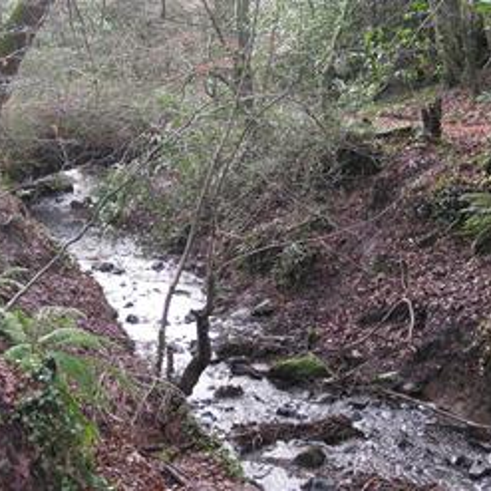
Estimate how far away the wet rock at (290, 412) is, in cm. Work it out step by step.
Endpoints: (275, 412), (306, 415)
Physical size ≈ 36.6 cm
Size in pixels = sqrt((306 - 275)^2 + (415 - 412)^2) = 31 px
Focal length ≈ 820 px
Distance from the camera = focal length * physical size / size in pixels = 820 * 36.6 / 31 = 968.1 cm
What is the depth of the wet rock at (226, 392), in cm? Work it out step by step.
Endpoints: (213, 392), (243, 391)
Physical size ≈ 36.8 cm
Size in pixels = sqrt((243 - 213)^2 + (392 - 391)^2) = 30 px
Distance from the camera = focal length * physical size / size in pixels = 820 * 36.8 / 30 = 1005.9 cm
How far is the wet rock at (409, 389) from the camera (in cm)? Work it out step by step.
Endpoints: (397, 386), (422, 392)
Physical size ≈ 31.3 cm
Size in pixels = sqrt((422 - 397)^2 + (392 - 386)^2) = 26 px
Distance from the camera = focal length * physical size / size in pixels = 820 * 31.3 / 26 = 987.2 cm
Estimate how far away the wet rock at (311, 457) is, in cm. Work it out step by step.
Endpoints: (293, 458), (326, 458)
Physical size ≈ 33.8 cm
Size in pixels = 326 - 293 = 33 px
Distance from the camera = focal length * physical size / size in pixels = 820 * 33.8 / 33 = 839.9 cm
